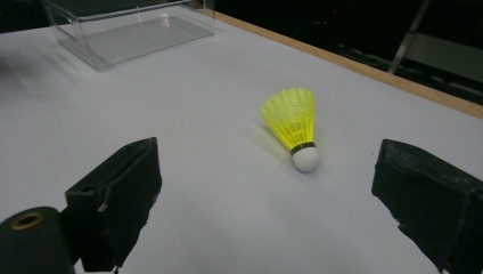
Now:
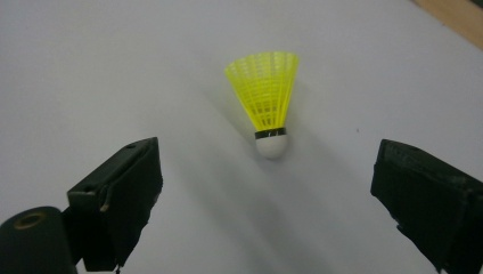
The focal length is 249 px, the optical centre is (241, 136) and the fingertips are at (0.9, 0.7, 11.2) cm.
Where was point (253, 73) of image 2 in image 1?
[285, 103]
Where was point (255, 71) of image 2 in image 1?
[287, 101]
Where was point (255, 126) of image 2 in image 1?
[290, 145]
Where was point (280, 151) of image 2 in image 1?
[312, 163]
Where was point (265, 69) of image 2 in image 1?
[294, 99]
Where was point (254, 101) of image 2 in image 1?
[288, 123]
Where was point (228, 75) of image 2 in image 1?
[264, 110]
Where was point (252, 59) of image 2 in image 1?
[283, 93]
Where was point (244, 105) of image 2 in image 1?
[279, 131]
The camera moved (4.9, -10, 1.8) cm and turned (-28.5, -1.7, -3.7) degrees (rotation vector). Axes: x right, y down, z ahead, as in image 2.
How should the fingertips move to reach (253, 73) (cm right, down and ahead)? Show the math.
Same point in image 1: (285, 103)
Lens distortion: small
Without the rotation = (285, 103) rotated by (28.5, 1.7, 3.7) degrees = (311, -42)
Shift in y = -42 - 73 = -115 px
Pixels from centre = -42 - 136 = -178 px
Depth = (focal length · move down - pixels from centre · move ahead) / shift = (249 · (-10) - (-178) · 1.8) / (-115) = (-2490 - (-320.4)) / (-115) = -2169.6 / (-115) = 18.9 cm
Right of the camera = (x - centre x) · depth / focal length = (253 - 241) · 18.9 / 249 = 0.9 cm
Down from the camera = (y - centre y) · depth / focal length = (73 - 136) · 18.9 / 249 = -4.8 cm
Offset = (right, down, depth) - fingertips = (0.9, -4.8, 18.9) - (0.9, 0.7, 11.2) = (0.0, -5.5, 7.7) cm
Between the fingers? no
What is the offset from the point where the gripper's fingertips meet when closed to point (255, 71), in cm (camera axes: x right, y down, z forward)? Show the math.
Same point in image 1: (287, 101)
Lens distortion: small
Without the rotation = (287, 101) rotated by (28.5, 1.7, 3.7) degrees = (314, -44)
Shift in y = -44 - 71 = -115 px
Pixels from centre = -44 - 136 = -180 px
Depth = (focal length · move down - pixels from centre · move ahead) / shift = (249 · (-10) - (-180) · 1.8) / (-115) = (-2490 - (-324)) / (-115) = -2166 / (-115) = 18.8 cm
Right of the camera = (x - centre x) · depth / focal length = (255 - 241) · 18.8 / 249 = 1.1 cm
Down from the camera = (y - centre y) · depth / focal length = (71 - 136) · 18.8 / 249 = -4.9 cm
Offset = (right, down, depth) - fingertips = (1.1, -4.9, 18.8) - (0.9, 0.7, 11.2) = (0.2, -5.6, 7.6) cm
Between the fingers? no
